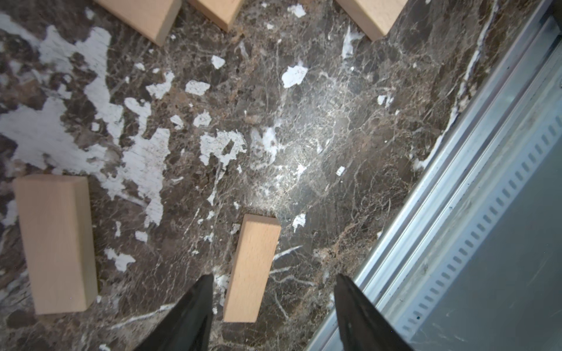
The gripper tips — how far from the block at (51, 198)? The straight-line distance between the gripper tips and the block at (51, 198) is 141 millimetres.
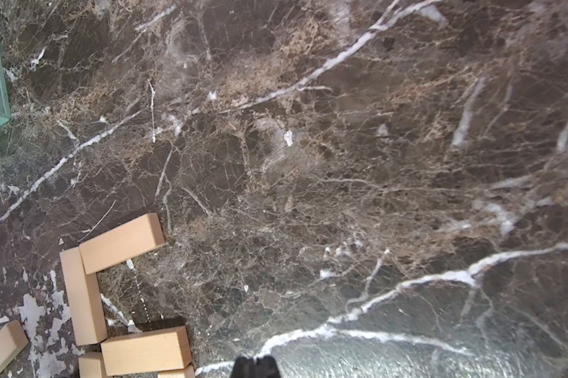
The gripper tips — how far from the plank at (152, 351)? The straight-line distance between the gripper tips and the plank at (152, 351) is 223 millimetres.
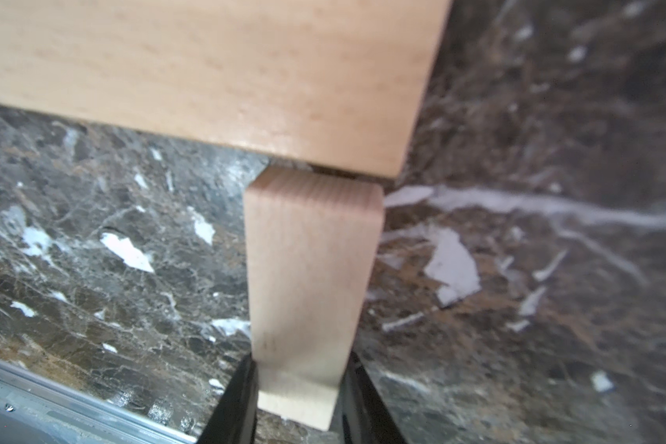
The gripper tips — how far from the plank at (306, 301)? The straight-line distance between the gripper tips and the plank at (306, 301) is 43 millimetres.
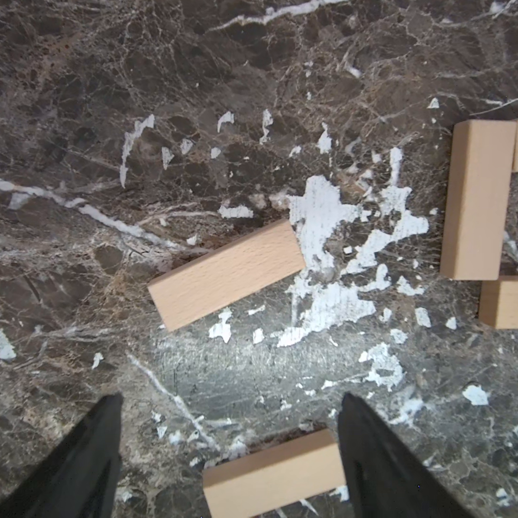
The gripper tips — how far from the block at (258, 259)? The straight-line distance between the gripper tips and the block at (258, 259) is 97 millimetres.
